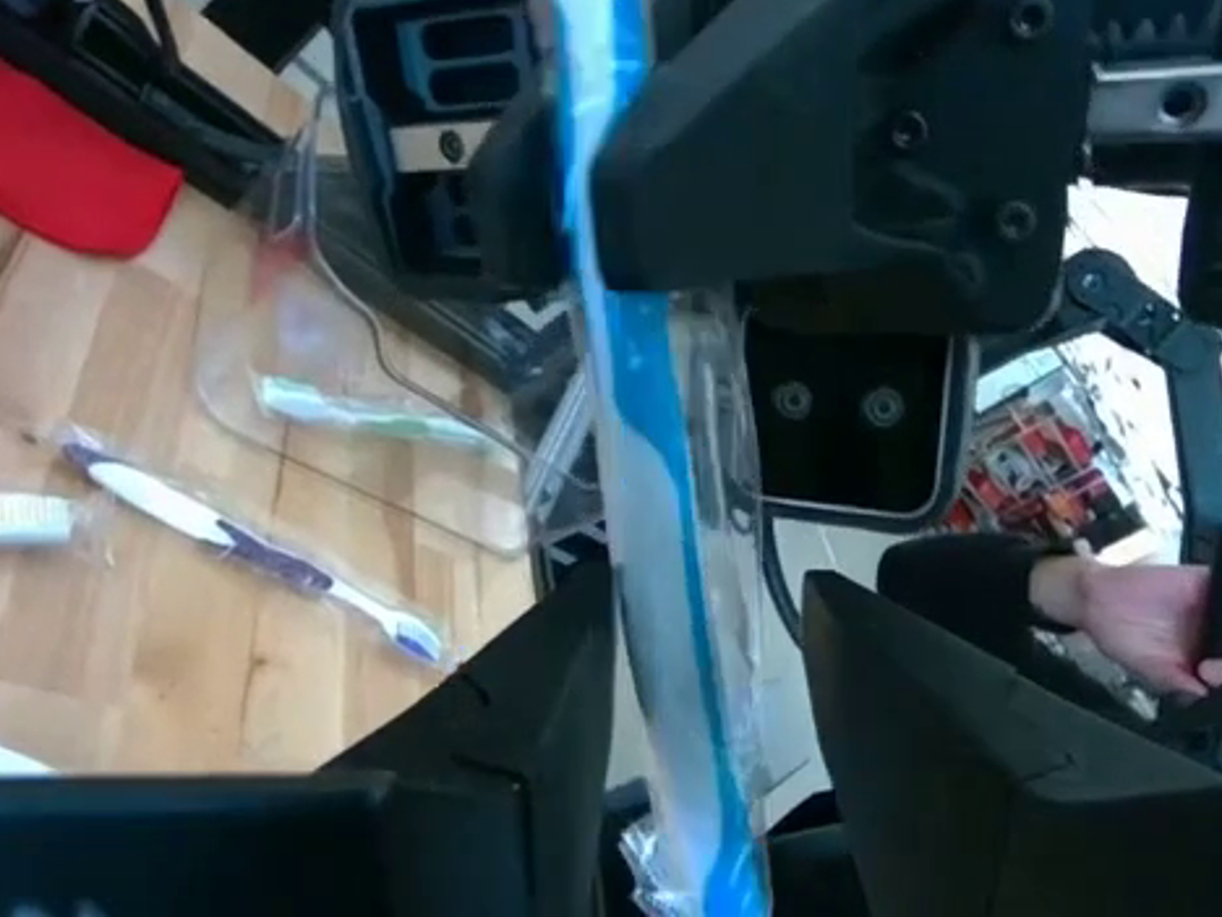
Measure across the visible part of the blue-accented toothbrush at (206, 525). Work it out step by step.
Actual span: about 18.5 cm
Edge pixels: (61, 447), (442, 653)
Apparent span = sqrt((442 - 61)^2 + (653 - 447)^2) = 433 px
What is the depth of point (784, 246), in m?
0.09
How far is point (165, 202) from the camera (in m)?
0.43
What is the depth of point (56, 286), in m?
0.35
